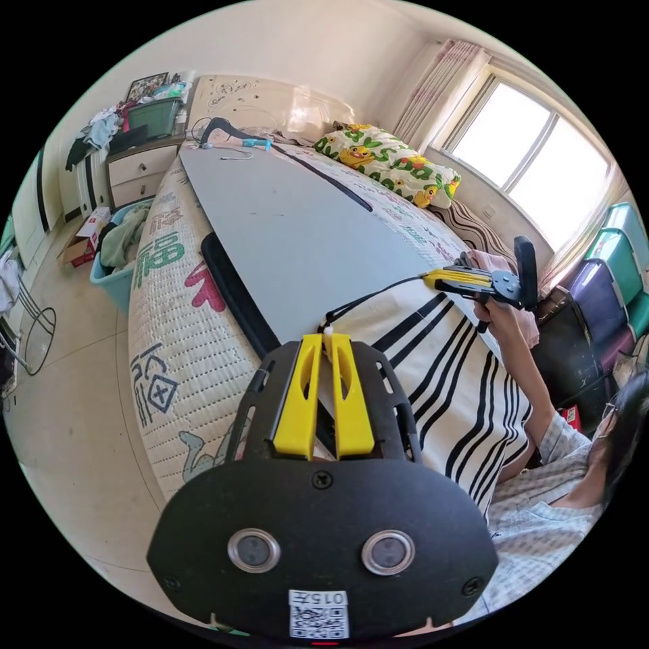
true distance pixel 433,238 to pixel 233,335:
100.6 cm
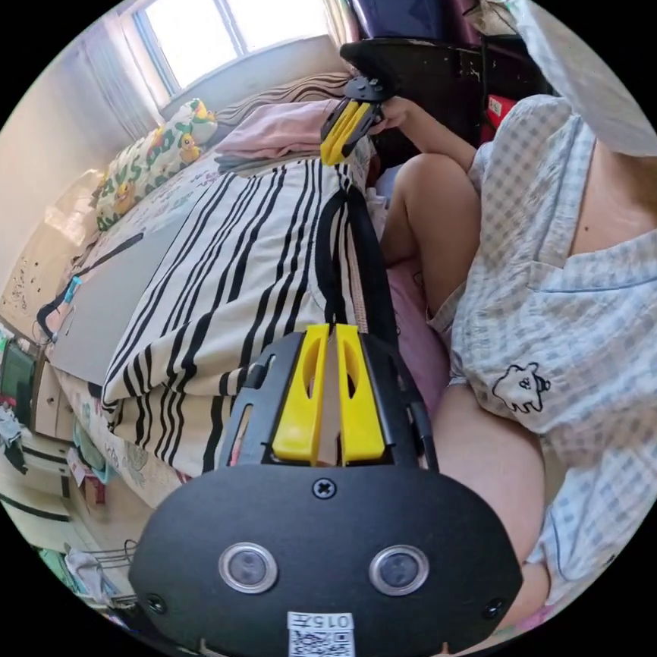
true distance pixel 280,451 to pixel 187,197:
102.7 cm
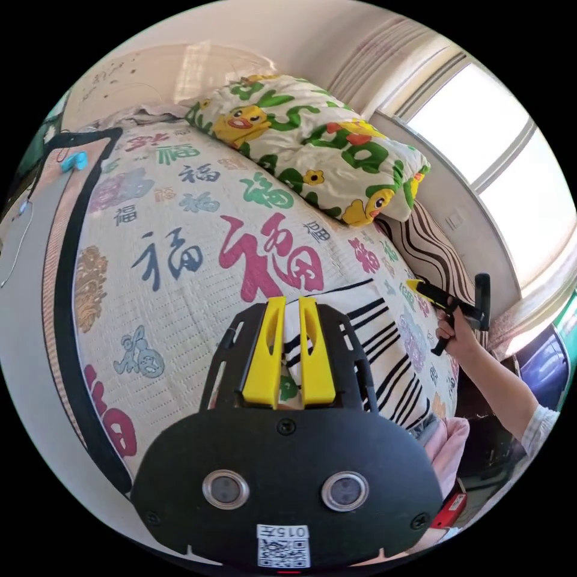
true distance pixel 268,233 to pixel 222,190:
22.8 cm
